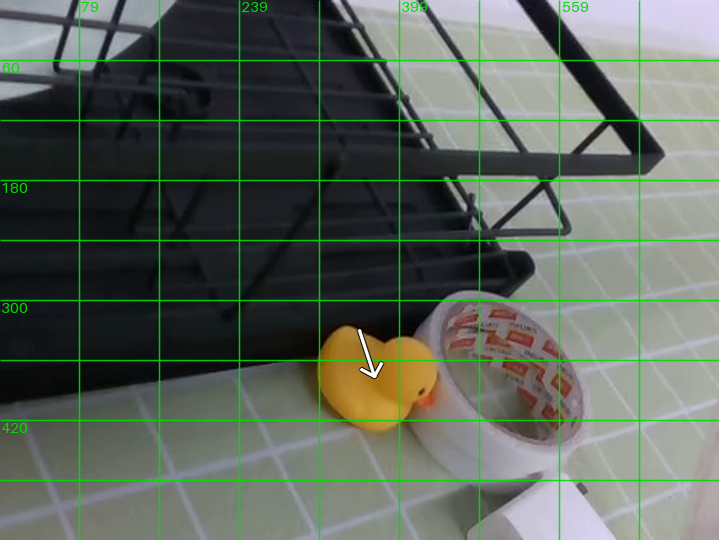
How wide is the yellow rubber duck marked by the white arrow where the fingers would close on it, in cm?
roughly 5.2 centimeters
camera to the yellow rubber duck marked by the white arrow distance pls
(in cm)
roughly 42.7 centimeters
